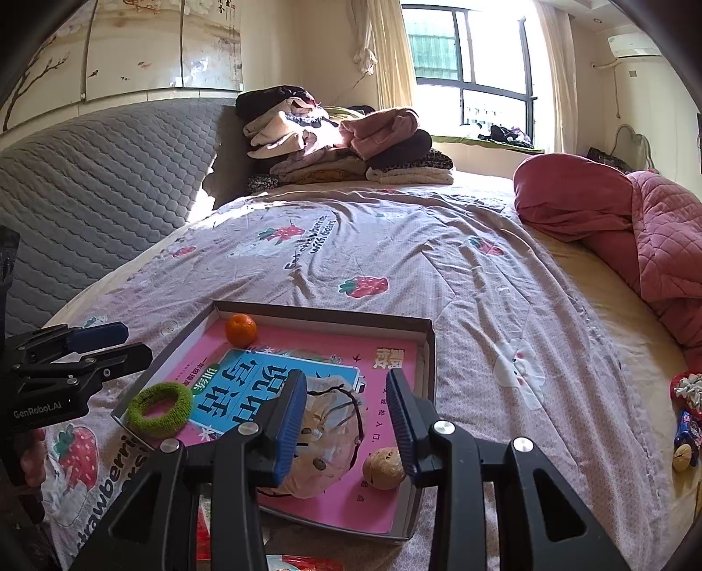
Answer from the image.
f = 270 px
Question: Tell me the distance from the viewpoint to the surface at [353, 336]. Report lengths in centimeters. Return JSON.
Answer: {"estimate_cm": 31.7}

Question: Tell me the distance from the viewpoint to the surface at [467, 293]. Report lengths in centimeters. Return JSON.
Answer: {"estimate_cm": 37.3}

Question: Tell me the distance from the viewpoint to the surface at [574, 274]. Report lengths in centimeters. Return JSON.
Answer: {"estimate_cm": 39.5}

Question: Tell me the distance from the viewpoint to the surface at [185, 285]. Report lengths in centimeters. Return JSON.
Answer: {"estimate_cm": 45.5}

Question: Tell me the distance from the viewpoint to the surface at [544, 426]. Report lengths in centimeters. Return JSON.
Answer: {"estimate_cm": 18.3}

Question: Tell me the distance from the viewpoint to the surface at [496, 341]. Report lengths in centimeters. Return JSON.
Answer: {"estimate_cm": 28.3}

